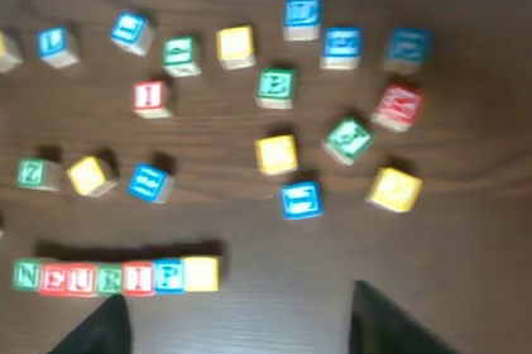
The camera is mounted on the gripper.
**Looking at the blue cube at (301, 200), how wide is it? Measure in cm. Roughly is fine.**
Approximately 3 cm

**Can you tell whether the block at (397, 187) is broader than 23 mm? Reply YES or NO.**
YES

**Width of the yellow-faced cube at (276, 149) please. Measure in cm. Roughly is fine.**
Approximately 3 cm

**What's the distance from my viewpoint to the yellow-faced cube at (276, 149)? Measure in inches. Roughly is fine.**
Approximately 15 in

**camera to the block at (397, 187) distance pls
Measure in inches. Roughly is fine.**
Approximately 14 in

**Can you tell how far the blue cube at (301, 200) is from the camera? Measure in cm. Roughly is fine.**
Approximately 37 cm

